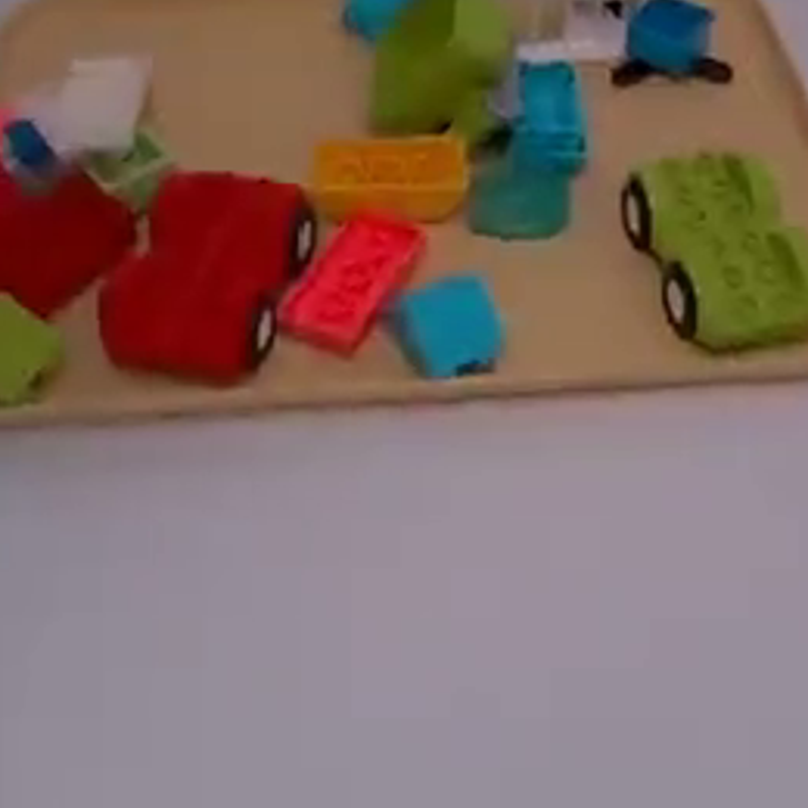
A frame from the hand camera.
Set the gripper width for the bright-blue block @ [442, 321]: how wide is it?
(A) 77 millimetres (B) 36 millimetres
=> B
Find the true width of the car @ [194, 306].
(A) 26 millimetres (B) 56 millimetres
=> B
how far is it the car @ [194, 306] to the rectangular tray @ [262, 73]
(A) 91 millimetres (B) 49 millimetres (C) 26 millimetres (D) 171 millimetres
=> D
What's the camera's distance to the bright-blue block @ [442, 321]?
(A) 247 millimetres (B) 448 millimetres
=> B
